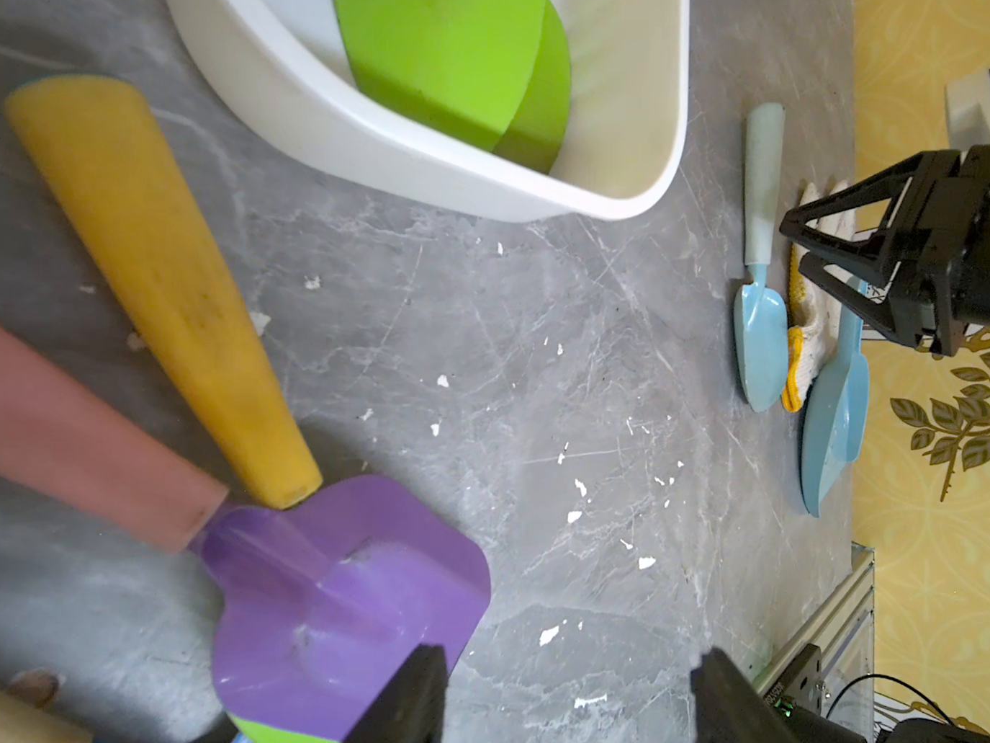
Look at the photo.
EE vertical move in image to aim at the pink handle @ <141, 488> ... up
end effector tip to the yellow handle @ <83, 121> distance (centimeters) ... 14.8
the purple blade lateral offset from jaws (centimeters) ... 5.9 left
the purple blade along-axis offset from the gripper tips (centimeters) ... 3.7
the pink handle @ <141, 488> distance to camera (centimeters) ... 10.4
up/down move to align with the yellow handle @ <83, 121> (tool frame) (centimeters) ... 9.2 up
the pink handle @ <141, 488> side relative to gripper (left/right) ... left
